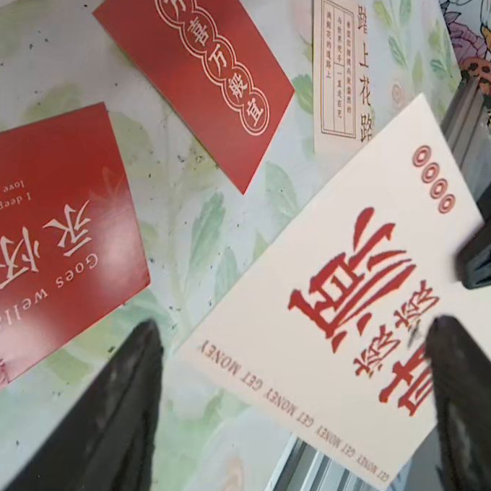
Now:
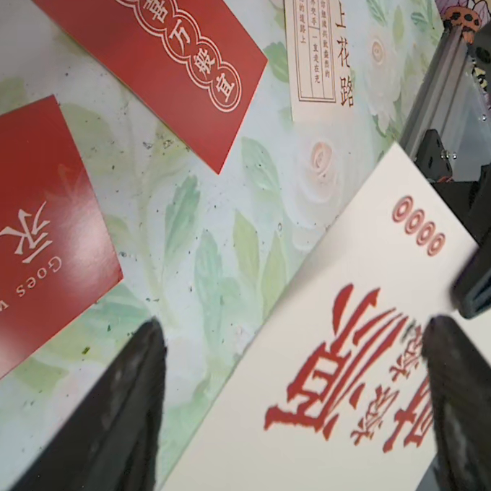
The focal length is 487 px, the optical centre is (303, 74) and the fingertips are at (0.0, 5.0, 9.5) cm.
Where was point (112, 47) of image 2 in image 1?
[157, 63]
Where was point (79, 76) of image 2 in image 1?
[127, 87]
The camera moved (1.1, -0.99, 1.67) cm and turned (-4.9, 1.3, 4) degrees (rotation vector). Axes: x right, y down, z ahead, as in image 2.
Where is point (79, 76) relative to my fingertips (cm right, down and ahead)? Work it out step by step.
Same point in image 1: (127, 87)
Lens distortion: small
Without the rotation = (127, 87) rotated by (4.9, -1.3, -4) degrees = (114, 58)
Parallax in x = 114 − 79 = 35 px
Pixels from centre = 114 − 303 = -189 px
Depth = (focal length × move right − pixels from centre × move ahead) / parallax = (487 × 1.1 − (-189) × 1.67) / 35 = (535.7 − (-315.63)) / 35 = 851.33 / 35 = 24.3 cm
Right of the camera = (x − centre x) × depth / focal length = (79 − 303) × 24.3 / 487 = -11.2 cm
Down from the camera = (y − centre y) × depth / focal length = (76 − 74) × 24.3 / 487 = 0.1 cm
From the fingertips = (right, down, depth) − fingertips = (-11.2, 0.1, 24.3) − (0.0, 5.0, 9.5) = (-11.2, -4.9, 14.8) cm
Would the fingertips close on that exact spot? no
